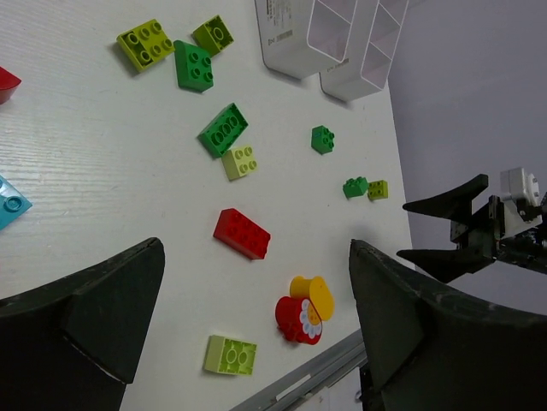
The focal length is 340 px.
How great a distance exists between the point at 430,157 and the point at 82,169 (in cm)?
77.9

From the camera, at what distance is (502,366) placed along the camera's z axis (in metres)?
0.054

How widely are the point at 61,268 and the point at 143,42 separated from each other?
0.666 ft

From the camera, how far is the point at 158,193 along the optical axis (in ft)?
1.019

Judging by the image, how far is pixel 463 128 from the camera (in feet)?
2.509

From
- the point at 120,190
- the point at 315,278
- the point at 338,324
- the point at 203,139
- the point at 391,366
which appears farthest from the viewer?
the point at 338,324

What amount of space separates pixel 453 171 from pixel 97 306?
2.788 ft

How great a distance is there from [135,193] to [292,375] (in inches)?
11.57

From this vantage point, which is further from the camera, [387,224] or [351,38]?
[387,224]

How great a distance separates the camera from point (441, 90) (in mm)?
793

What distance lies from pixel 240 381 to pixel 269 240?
0.505 ft

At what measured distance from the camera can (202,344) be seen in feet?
1.070

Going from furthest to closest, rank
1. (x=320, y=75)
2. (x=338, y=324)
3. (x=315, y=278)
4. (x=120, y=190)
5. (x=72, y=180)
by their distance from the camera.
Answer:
(x=320, y=75) > (x=338, y=324) > (x=315, y=278) > (x=120, y=190) > (x=72, y=180)

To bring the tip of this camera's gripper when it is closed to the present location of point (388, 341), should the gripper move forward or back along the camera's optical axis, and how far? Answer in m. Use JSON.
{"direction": "back", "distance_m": 0.051}

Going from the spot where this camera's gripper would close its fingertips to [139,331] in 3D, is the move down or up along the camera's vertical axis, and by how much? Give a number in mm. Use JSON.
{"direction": "down", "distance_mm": 28}

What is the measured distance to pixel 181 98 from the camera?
0.344 metres

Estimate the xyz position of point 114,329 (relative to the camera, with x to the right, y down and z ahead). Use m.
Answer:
(-0.047, 0.037, 0.102)

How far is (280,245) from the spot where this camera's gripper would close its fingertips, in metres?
0.285

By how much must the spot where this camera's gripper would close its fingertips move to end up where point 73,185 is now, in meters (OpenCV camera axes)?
(-0.144, -0.035, 0.107)

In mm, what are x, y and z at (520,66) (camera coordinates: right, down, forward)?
(530, -297, 693)

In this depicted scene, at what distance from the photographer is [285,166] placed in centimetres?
46.0

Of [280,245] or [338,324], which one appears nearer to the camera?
[280,245]

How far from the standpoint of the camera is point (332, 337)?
19.53 inches

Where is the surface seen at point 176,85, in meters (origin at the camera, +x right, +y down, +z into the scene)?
(-0.092, -0.126, 0.340)

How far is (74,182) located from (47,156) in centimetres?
2.6

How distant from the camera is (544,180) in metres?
0.673
